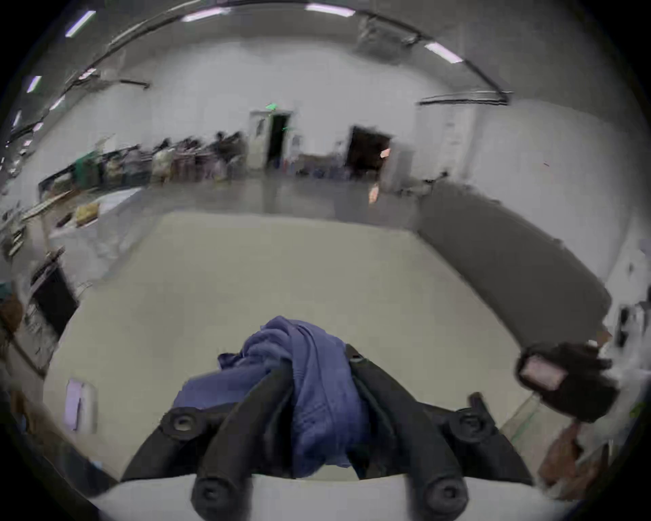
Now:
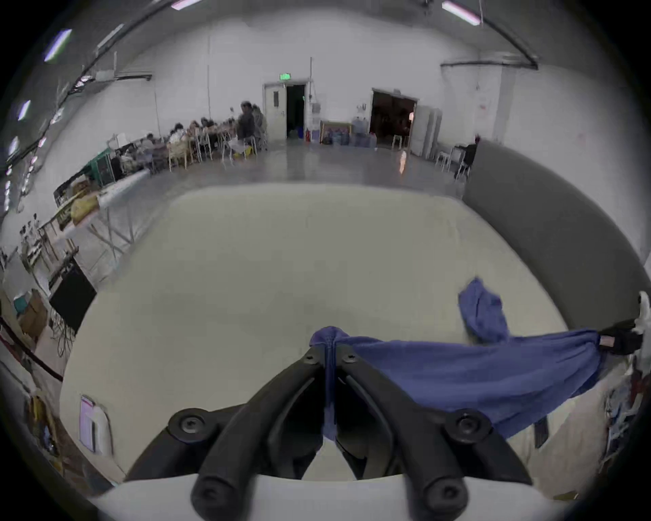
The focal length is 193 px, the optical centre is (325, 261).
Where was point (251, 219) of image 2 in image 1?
[229, 245]
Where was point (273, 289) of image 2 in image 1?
[244, 301]
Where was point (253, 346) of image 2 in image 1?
[227, 341]
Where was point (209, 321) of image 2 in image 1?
[193, 321]
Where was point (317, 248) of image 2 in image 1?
[281, 272]
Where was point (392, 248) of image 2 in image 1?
[343, 274]
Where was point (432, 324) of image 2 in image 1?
[369, 331]
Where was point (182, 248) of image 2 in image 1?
[169, 263]
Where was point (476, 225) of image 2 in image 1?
[426, 254]
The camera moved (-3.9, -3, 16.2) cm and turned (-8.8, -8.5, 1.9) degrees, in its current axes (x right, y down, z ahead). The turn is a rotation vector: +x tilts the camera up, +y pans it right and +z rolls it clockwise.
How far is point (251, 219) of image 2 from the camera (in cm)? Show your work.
Same point in image 1: (229, 245)
Lens distortion: too large to triangulate
Estimated depth ≈ 78.1 cm
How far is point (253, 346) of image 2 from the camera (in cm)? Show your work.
Same point in image 1: (227, 341)
Lens distortion: too large to triangulate
Estimated depth ≈ 38.7 cm
